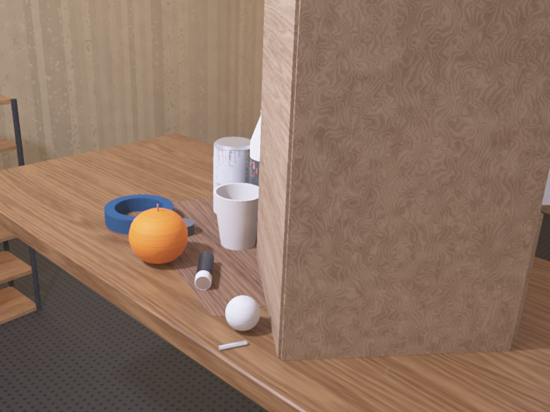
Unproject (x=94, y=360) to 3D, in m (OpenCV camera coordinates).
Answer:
(-0.587, 0.502, 2.027)

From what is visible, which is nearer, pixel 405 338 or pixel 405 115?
pixel 405 115

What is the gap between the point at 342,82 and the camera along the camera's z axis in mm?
558

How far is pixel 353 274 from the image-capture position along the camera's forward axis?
0.64 meters

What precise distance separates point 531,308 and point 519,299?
0.13 meters

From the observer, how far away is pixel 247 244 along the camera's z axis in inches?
35.60

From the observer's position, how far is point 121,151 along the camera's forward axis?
1316mm

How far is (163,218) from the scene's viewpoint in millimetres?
828

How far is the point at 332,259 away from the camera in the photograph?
626mm

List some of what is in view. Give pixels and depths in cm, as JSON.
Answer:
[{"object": "ball", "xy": [243, 313], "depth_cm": 69.4}, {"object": "battery", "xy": [204, 270], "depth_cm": 80.0}, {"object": "cup", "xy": [237, 215], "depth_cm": 87.5}]

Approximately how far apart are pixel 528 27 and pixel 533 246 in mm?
233

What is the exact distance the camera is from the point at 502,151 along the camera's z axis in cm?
60.3

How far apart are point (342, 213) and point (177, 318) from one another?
25.4 cm

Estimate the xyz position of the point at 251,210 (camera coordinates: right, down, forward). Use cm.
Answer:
(-3.2, 0.6, 87.9)

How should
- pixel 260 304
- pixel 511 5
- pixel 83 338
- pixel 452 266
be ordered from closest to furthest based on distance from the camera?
pixel 511 5 < pixel 452 266 < pixel 260 304 < pixel 83 338

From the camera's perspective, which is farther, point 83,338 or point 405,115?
point 83,338

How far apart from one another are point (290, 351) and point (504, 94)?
0.34m

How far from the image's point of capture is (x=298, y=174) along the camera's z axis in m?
0.59
